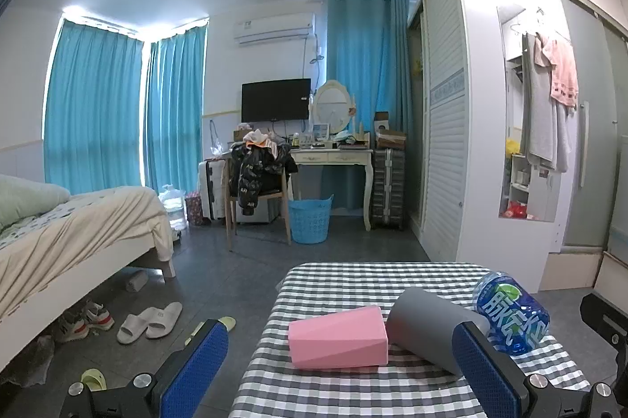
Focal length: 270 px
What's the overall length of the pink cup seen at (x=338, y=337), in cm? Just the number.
9.5
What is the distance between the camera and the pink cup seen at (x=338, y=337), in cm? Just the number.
24.9
